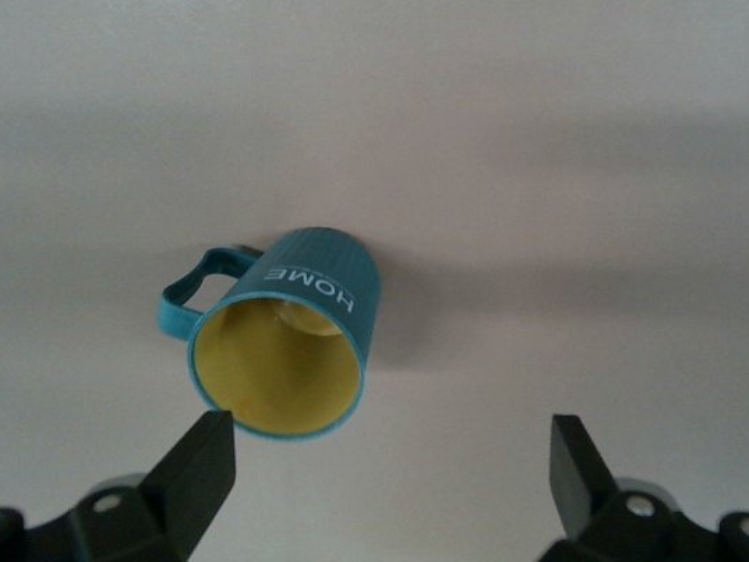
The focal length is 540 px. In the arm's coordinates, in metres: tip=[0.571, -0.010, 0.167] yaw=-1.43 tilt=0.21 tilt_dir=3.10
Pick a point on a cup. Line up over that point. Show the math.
Cup: at (279, 352)
Going straight down, the gripper lands at: (422, 240)
Error right in the image ≈ -0.085 m
Error up in the image ≈ -0.062 m
Image right, in the arm's axes = (cos(yaw), sin(yaw)) = (cos(-1.43), sin(-1.43)) = (0.140, -0.990)
Image up, in the arm's axes = (-sin(yaw), cos(yaw)) = (0.990, 0.140)
Move = error right × image right + error up × image up = -0.085 × (0.140, -0.990) + (-0.062) × (0.990, 0.140) = (-0.073, 0.075) m
Goal = tip + move = (0.571, -0.010) + (-0.073, 0.075) = (0.498, 0.065) m
Length of the move = √((-0.073)² + 0.075²) = 0.105 m
Already lined up (within 0.02 m)? 0.105 ≥ 0.02, so no
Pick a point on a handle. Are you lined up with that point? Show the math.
Handle: at (176, 318)
Going straight down, the gripper lands at: (422, 240)
Error right in the image ≈ -0.114 m
Error up in the image ≈ -0.012 m
Image right, in the arm's axes = (cos(yaw), sin(yaw)) = (cos(-1.43), sin(-1.43)) = (0.140, -0.990)
Image up, in the arm's axes = (-sin(yaw), cos(yaw)) = (0.990, 0.140)
Move = error right × image right + error up × image up = -0.114 × (0.140, -0.990) + (-0.012) × (0.990, 0.140) = (-0.028, 0.111) m
Goal = tip + move = (0.571, -0.010) + (-0.028, 0.111) = (0.543, 0.101) m
Length of the move = √((-0.028)² + 0.111²) = 0.114 m
Lined up (within 0.02 m)? 0.114 ≥ 0.02, so no
